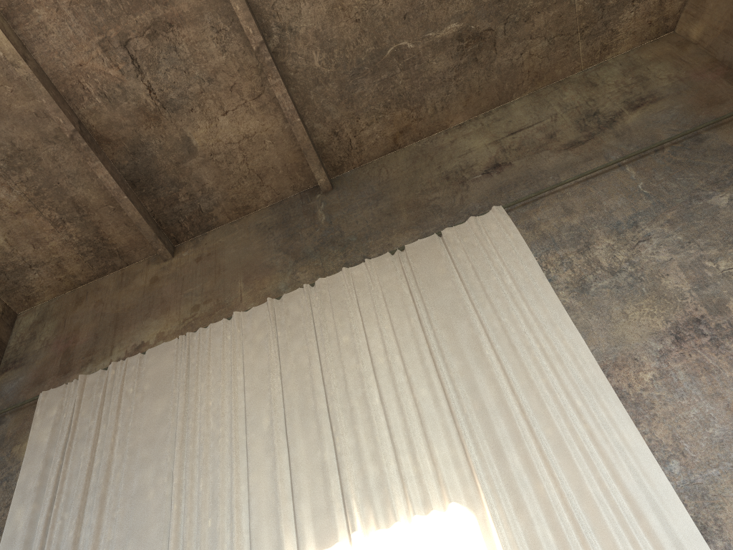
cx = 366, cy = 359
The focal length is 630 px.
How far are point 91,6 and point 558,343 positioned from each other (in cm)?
794

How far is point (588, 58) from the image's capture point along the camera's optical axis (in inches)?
418

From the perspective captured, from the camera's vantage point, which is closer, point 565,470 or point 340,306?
point 565,470

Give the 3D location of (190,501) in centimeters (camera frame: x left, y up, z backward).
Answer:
(208, -167, -743)

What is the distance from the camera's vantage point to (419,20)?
9.75 meters

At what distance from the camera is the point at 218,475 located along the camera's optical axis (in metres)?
7.53

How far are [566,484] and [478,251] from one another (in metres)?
3.68

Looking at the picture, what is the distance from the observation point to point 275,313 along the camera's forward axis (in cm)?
915

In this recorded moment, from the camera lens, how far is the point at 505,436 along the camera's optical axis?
21.4ft

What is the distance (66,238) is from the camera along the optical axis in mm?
11329

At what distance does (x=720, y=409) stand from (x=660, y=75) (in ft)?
20.9

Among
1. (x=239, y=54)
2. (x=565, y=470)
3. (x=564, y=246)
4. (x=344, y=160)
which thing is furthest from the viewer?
(x=344, y=160)

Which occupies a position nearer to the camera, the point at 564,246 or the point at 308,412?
the point at 308,412

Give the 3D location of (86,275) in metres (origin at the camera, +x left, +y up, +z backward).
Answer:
(5.31, 1.61, -11.93)

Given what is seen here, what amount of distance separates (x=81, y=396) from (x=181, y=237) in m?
3.68

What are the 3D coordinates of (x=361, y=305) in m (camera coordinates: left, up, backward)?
(0.06, 0.75, -8.59)

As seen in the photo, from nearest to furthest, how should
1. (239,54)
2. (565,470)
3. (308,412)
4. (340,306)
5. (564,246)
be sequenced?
(565,470), (308,412), (564,246), (340,306), (239,54)

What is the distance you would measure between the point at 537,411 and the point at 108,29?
319 inches

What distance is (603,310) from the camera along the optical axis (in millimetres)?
7327

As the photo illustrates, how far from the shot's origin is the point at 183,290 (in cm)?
1073

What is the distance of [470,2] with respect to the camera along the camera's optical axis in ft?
31.8

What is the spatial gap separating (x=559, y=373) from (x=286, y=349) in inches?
143

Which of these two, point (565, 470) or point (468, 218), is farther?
point (468, 218)
